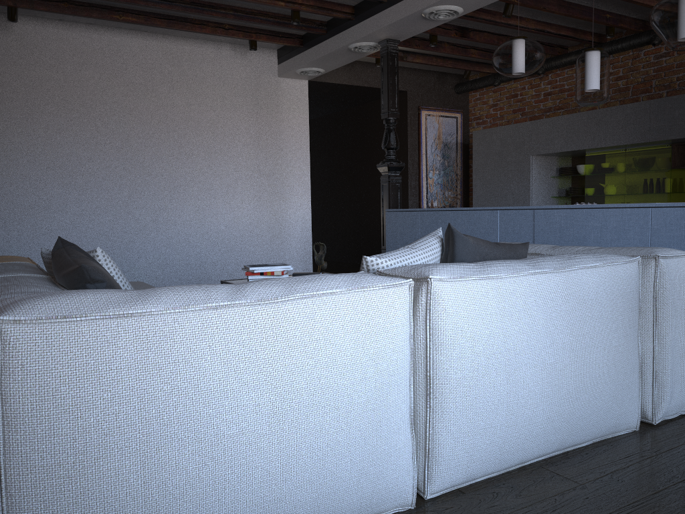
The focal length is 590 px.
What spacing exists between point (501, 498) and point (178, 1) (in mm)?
4927

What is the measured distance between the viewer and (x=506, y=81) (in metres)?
7.65

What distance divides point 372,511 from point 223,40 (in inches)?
236

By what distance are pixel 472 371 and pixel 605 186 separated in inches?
211

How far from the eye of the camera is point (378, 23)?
5.20 m

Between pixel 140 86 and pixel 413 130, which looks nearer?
pixel 140 86

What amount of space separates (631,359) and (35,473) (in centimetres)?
192

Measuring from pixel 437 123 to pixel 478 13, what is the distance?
103 inches

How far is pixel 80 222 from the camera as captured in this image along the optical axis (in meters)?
5.96

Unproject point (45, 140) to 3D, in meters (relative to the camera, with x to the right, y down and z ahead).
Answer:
(-2.88, -1.16, 5.75)

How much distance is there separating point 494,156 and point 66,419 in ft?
22.0

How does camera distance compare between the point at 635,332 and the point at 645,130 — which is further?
the point at 645,130

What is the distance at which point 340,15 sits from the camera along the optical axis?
544 cm

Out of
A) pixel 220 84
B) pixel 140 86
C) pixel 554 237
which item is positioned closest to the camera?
pixel 554 237

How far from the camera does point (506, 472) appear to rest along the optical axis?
188cm

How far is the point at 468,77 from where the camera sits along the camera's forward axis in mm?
7734

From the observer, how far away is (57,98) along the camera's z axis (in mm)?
5785

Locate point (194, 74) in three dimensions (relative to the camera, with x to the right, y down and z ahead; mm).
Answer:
(-1608, -2029, 6466)

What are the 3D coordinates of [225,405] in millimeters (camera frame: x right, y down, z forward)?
(-261, 321, 1318)

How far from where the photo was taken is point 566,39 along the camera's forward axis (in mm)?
6782

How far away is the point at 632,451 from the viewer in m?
2.02

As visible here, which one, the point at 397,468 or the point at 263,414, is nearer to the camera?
the point at 263,414

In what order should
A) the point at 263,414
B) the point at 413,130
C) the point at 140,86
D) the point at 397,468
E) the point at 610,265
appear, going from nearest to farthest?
the point at 263,414 → the point at 397,468 → the point at 610,265 → the point at 140,86 → the point at 413,130
